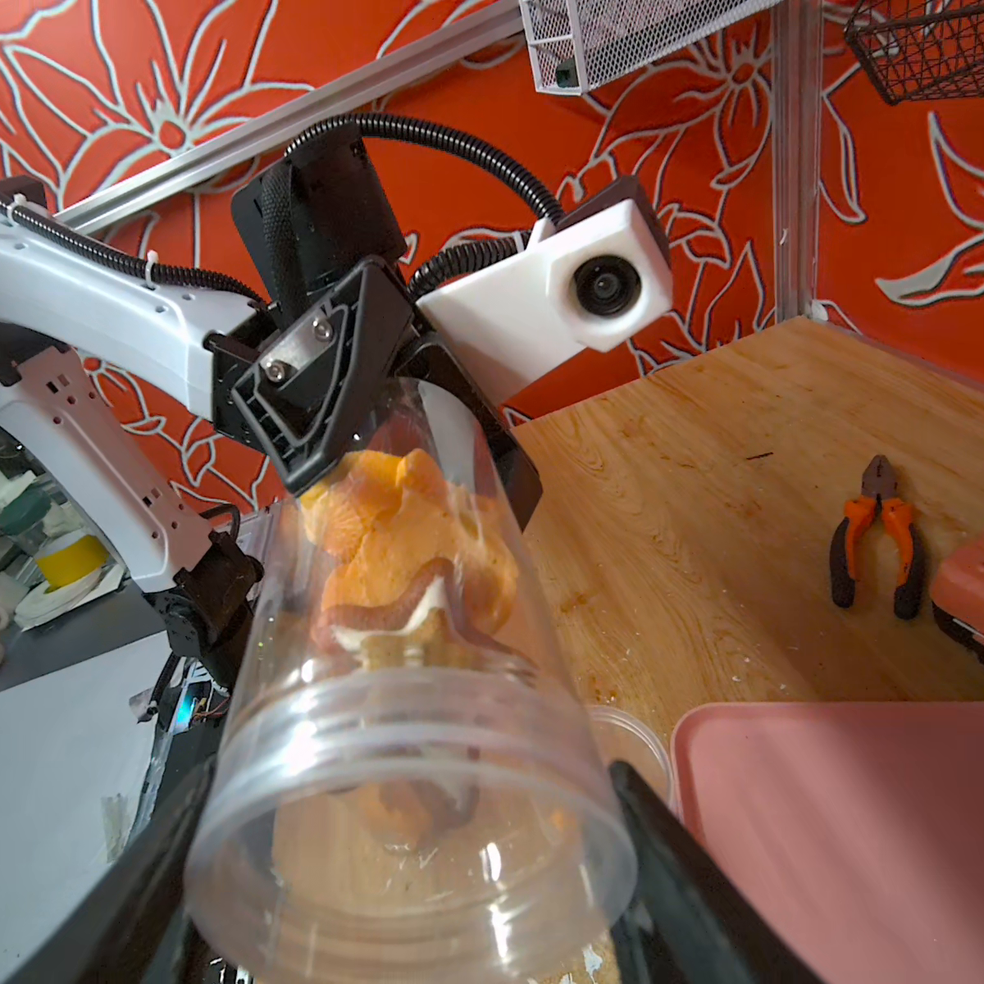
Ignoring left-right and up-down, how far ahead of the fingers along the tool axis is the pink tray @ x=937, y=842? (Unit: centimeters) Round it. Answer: Roughly 12 cm.
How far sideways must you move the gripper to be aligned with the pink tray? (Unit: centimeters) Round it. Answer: Right by 27 cm.
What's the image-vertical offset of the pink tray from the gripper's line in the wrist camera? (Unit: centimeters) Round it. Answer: Down by 20 cm.
